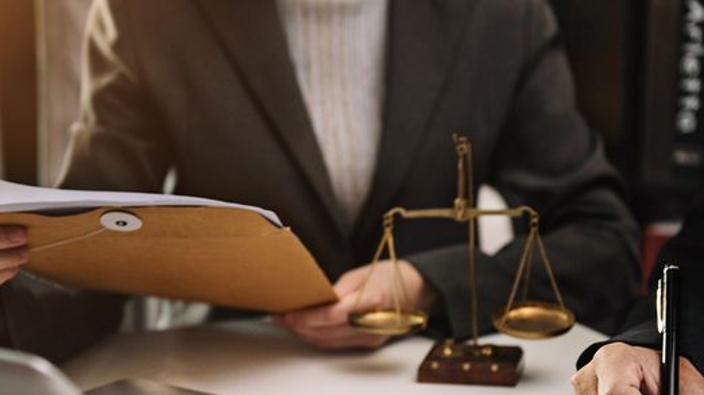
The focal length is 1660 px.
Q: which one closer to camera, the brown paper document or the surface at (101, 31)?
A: brown paper document
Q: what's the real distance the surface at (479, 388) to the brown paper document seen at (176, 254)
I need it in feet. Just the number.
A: 1.0
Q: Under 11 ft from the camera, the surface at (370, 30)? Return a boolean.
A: True
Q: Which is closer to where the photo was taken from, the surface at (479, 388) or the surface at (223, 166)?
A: surface at (479, 388)
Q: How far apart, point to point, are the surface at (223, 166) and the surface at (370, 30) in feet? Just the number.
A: 0.8
